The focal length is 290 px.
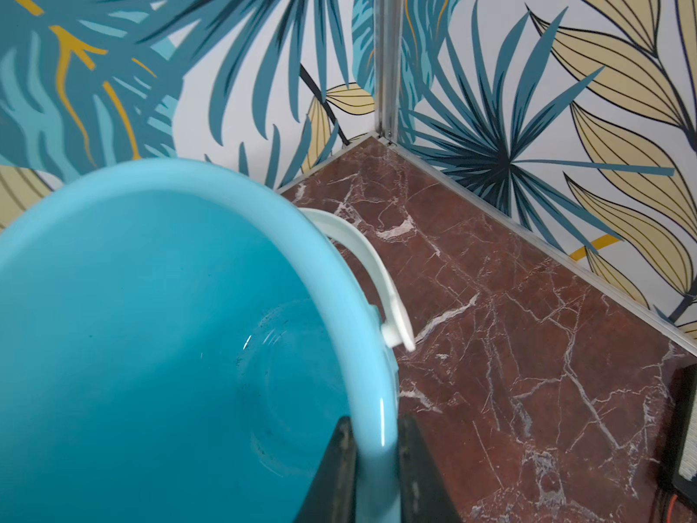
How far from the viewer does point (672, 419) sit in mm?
295

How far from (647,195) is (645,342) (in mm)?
174

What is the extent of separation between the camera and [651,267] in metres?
0.374

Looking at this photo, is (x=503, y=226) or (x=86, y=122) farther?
(x=503, y=226)

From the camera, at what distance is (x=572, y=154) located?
0.374 m

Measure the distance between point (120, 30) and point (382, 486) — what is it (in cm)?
43.1

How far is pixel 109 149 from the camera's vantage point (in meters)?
0.365

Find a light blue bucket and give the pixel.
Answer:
[148,317]

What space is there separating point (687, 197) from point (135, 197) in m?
0.505

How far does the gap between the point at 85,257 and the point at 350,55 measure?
508mm

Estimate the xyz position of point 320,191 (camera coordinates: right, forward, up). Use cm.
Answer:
(-4.5, 51.5, 11.5)

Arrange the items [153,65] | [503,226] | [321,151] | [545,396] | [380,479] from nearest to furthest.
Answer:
[380,479]
[545,396]
[153,65]
[503,226]
[321,151]

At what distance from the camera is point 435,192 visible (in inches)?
19.55

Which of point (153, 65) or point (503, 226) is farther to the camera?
point (503, 226)

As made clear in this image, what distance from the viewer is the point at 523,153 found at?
0.430 metres

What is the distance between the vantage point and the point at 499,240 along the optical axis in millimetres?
436

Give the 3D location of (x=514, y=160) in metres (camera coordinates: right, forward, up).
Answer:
(0.269, 0.449, 0.153)

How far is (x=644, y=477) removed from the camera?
0.274 metres
